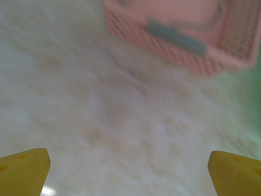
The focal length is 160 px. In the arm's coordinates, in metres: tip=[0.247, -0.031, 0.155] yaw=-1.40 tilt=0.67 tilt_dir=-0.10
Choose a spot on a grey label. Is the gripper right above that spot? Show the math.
Grey label: at (175, 39)
Spot straight below the gripper: (107, 140)
Error right in the picture ≈ 0.070 m
Error up in the picture ≈ 0.123 m
Picture right, in the arm's axes = (cos(yaw), sin(yaw)) = (cos(-1.40), sin(-1.40)) = (0.170, -0.985)
Picture up, in the arm's axes = (-sin(yaw), cos(yaw)) = (0.985, 0.170)
Move = error right × picture right + error up × picture up = 0.070 × (0.170, -0.985) + 0.123 × (0.985, 0.170) = (0.133, -0.048) m
Target = tip + move = (0.247, -0.031) + (0.133, -0.048) = (0.380, -0.079) m
Length of the move = √(0.133² + (-0.048)²) = 0.141 m
Lined up (within 0.02 m)? 0.141 ≥ 0.02, so no
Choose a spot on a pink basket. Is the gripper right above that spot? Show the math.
Pink basket: at (228, 45)
Spot straight below the gripper: (107, 140)
Error right in the picture ≈ 0.192 m
Error up in the picture ≈ 0.156 m
Picture right, in the arm's axes = (cos(yaw), sin(yaw)) = (cos(-1.40), sin(-1.40)) = (0.170, -0.985)
Picture up, in the arm's axes = (-sin(yaw), cos(yaw)) = (0.985, 0.170)
Move = error right × picture right + error up × picture up = 0.192 × (0.170, -0.985) + 0.156 × (0.985, 0.170) = (0.186, -0.163) m
Target = tip + move = (0.247, -0.031) + (0.186, -0.163) = (0.433, -0.194) m
Length of the move = √(0.186² + (-0.163)²) = 0.247 m
Lined up (within 0.02 m)? 0.247 ≥ 0.02, so no
